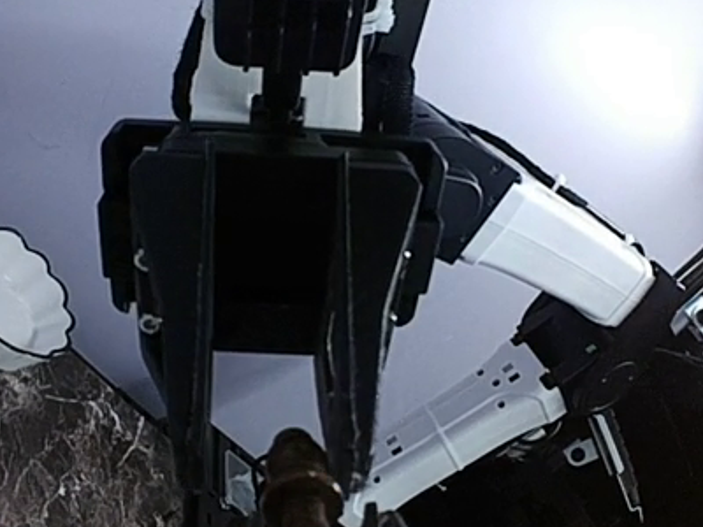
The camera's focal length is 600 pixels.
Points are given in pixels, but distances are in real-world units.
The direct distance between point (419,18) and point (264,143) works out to 11 cm.
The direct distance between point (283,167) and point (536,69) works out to 51 cm.
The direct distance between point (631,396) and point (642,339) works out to 6 cm.
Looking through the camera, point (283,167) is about 16 cm away.
